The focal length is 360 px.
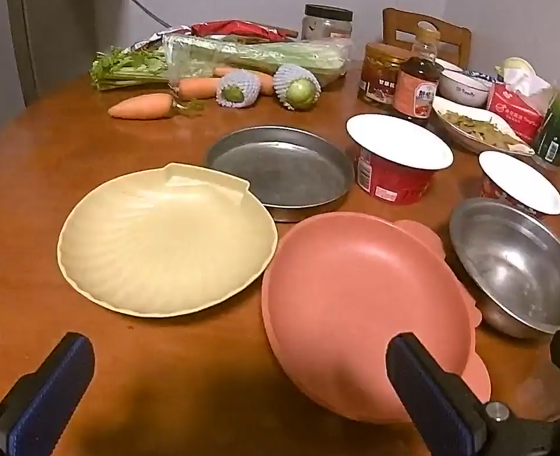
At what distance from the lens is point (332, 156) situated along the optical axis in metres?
0.359

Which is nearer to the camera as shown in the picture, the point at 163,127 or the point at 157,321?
the point at 157,321

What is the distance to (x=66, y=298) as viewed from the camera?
0.206 meters

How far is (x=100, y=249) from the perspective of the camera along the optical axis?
0.236 metres

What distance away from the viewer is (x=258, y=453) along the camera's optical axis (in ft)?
0.502

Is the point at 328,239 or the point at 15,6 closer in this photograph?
the point at 328,239

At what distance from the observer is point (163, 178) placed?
0.909 feet

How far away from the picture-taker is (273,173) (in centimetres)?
34.6

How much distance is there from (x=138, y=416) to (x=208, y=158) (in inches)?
9.21

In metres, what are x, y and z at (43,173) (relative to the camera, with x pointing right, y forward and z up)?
(-0.249, 0.314, 0.060)

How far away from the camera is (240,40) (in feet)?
1.751

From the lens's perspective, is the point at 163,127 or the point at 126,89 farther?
the point at 126,89

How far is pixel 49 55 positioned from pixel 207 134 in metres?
0.849

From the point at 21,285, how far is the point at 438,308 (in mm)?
295

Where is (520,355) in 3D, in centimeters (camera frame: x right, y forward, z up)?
(18.4, 21.0, -9.3)

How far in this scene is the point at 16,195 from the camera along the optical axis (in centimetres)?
28.1

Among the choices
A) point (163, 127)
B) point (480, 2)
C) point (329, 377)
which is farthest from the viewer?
point (480, 2)

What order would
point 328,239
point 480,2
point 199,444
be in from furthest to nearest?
point 480,2, point 328,239, point 199,444

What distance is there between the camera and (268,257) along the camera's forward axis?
0.215 m

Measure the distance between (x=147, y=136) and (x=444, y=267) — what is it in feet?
1.121

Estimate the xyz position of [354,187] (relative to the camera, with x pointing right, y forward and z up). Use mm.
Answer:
(74, 345, 39)

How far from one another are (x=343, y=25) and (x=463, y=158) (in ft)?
1.120

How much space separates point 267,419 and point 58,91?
0.621m
